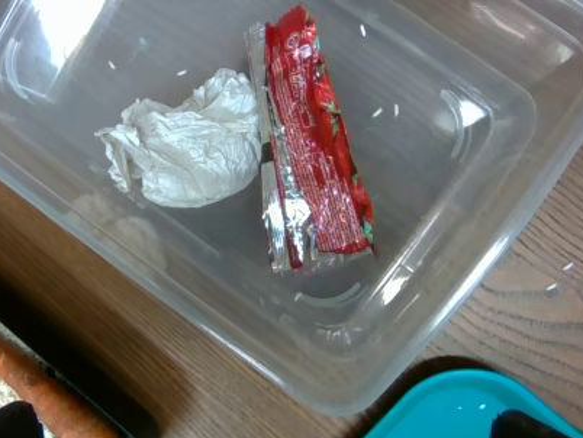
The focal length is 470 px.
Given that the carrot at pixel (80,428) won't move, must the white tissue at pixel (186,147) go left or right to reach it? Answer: Left
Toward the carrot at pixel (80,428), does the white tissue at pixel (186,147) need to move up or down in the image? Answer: Down
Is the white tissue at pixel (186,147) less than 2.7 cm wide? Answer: No
